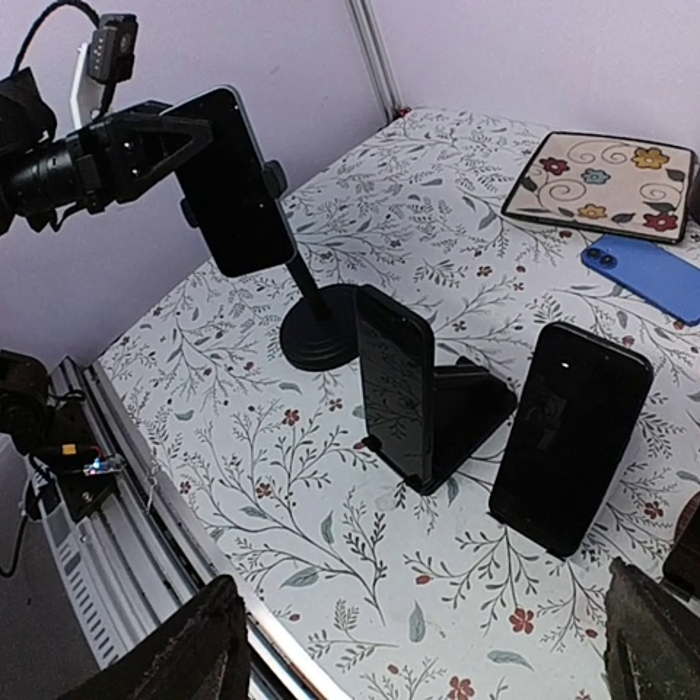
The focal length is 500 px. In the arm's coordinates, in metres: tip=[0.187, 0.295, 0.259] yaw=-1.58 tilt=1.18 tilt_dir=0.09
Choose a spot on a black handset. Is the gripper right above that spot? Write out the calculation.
Black handset: at (239, 219)
Going straight down, the gripper lands at: (517, 671)
Offset right in the picture ≈ -0.154 m
Offset up in the picture ≈ 0.287 m
Picture right, in the arm's axes = (cos(yaw), sin(yaw)) = (cos(-1.58), sin(-1.58)) = (-0.009, -1.000)
Picture up, in the arm's axes = (-sin(yaw), cos(yaw)) = (1.000, -0.009)
Move = offset right · picture right + offset up · picture up = -0.154 · (-0.009, -1.000) + 0.287 · (1.000, -0.009) = (0.288, 0.151) m
Target = tip + move = (0.187, 0.295) + (0.288, 0.151) = (0.475, 0.446) m
Length of the move = √(0.288² + 0.151²) = 0.325 m
Lined up (within 0.02 m)? 0.325 ≥ 0.02, so no
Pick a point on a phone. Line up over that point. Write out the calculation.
Phone: at (586, 385)
Going straight down, the gripper lands at: (517, 671)
Offset right in the picture ≈ 0.064 m
Offset up in the picture ≈ 0.137 m
Picture right, in the arm's axes = (cos(yaw), sin(yaw)) = (cos(-1.58), sin(-1.58)) = (-0.009, -1.000)
Picture up, in the arm's axes = (-sin(yaw), cos(yaw)) = (1.000, -0.009)
Move = offset right · picture right + offset up · picture up = 0.064 · (-0.009, -1.000) + 0.137 · (1.000, -0.009) = (0.136, -0.065) m
Target = tip + move = (0.187, 0.295) + (0.136, -0.065) = (0.323, 0.230) m
Length of the move = √(0.136² + (-0.065)²) = 0.151 m
Already lined up (within 0.02 m)? 0.151 ≥ 0.02, so no
